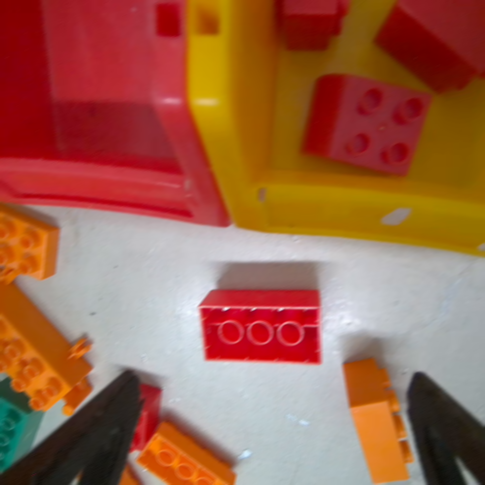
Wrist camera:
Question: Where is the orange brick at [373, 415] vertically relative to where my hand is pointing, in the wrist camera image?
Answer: down by 4.9 centimeters

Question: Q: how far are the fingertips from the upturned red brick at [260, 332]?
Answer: approximately 5.4 centimeters

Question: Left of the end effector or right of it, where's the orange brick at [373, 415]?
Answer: right

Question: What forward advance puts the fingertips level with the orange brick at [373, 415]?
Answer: approximately 2.4 centimeters

